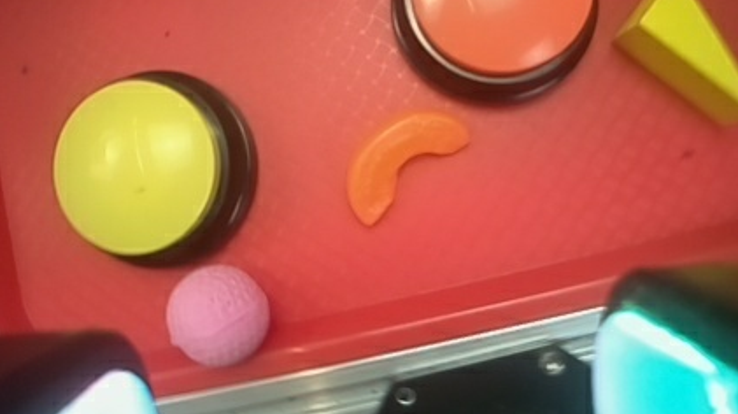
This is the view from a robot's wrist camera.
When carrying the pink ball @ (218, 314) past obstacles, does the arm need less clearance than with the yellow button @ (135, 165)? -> yes
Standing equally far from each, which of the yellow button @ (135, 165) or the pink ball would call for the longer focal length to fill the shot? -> the pink ball
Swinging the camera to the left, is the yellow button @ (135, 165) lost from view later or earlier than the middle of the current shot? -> later
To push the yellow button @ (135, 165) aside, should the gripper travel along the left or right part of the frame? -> left
